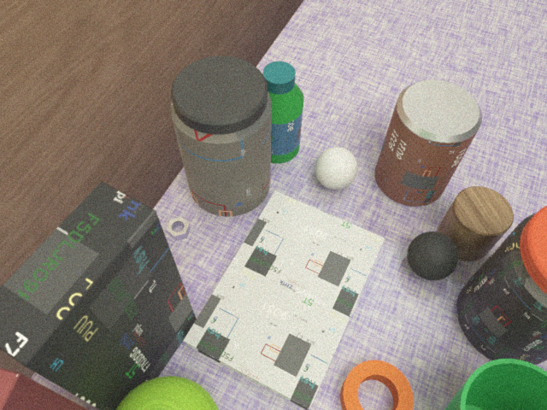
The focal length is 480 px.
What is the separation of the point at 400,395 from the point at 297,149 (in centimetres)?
26.5

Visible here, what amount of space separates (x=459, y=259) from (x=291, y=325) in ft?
0.579

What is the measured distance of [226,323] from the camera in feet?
1.359

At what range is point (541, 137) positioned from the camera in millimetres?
544

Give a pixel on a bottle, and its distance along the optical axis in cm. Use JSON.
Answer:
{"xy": [284, 111], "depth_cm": 45.5}

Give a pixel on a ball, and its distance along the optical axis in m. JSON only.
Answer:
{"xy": [432, 255], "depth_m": 0.417}

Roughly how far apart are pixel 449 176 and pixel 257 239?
19.1cm

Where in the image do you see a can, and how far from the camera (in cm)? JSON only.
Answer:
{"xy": [426, 141], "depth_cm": 40.6}

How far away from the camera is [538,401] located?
33.4 cm

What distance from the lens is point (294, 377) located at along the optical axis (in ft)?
1.282

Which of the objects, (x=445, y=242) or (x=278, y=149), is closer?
(x=445, y=242)

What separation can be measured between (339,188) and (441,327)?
16.1 cm

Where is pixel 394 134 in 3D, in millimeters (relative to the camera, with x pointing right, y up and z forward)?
(109, 64, 434)

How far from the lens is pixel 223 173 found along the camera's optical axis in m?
0.415

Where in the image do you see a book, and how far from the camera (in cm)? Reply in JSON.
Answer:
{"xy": [286, 298], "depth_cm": 42.7}

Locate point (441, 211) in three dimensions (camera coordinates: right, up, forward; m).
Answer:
(0.171, -0.007, 0.490)

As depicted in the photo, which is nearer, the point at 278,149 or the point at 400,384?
the point at 400,384

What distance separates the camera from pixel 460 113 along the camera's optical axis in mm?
414

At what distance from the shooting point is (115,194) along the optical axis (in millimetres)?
271

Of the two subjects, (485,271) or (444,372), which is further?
(444,372)

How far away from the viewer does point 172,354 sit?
40.7 cm
